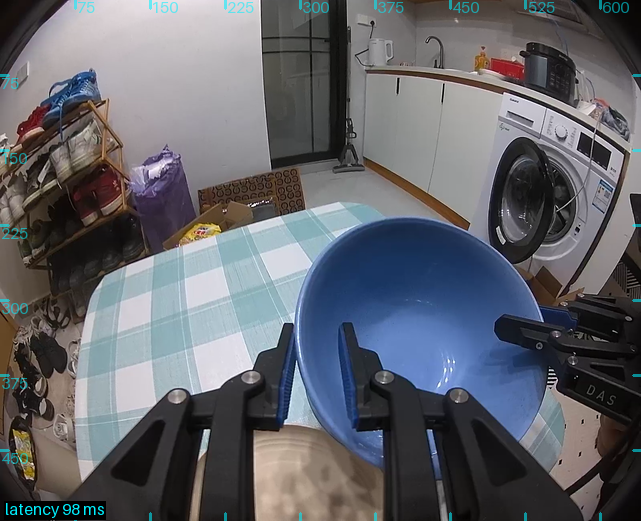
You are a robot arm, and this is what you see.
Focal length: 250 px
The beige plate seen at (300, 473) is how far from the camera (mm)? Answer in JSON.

{"result_mm": 184}

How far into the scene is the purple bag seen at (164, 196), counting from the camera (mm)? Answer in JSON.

{"result_mm": 665}

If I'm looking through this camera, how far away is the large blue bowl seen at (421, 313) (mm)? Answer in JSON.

{"result_mm": 189}

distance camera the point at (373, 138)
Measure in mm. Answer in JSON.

{"result_mm": 1747}

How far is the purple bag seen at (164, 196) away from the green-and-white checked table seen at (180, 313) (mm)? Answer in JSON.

{"result_mm": 519}

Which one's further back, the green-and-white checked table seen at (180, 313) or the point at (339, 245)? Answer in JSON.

{"result": "green-and-white checked table seen at (180, 313)"}

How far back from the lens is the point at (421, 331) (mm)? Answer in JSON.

{"result_mm": 184}

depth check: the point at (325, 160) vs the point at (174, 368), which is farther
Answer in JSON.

{"result": "point at (325, 160)"}

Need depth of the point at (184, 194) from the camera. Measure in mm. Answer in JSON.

{"result_mm": 852}

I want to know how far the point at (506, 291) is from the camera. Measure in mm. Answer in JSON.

{"result_mm": 149}

